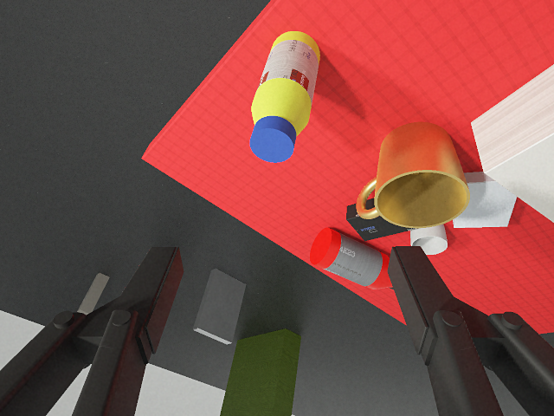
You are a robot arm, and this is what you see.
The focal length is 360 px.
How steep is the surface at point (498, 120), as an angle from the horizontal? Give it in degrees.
90°
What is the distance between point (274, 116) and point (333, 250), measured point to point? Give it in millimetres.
264 mm
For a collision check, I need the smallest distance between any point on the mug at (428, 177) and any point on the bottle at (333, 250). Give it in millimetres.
84 mm
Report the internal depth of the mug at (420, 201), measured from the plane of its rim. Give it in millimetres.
65 mm
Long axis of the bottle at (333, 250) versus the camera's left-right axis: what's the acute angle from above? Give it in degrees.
28°
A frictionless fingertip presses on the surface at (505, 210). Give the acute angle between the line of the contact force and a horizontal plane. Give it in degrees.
90°
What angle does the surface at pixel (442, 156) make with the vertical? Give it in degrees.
5°
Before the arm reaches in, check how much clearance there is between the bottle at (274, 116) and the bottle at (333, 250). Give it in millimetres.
213 mm
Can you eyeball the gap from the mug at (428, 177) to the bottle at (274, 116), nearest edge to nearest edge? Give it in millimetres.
93 mm
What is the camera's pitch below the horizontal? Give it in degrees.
38°
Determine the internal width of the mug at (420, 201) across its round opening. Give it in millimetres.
75 mm
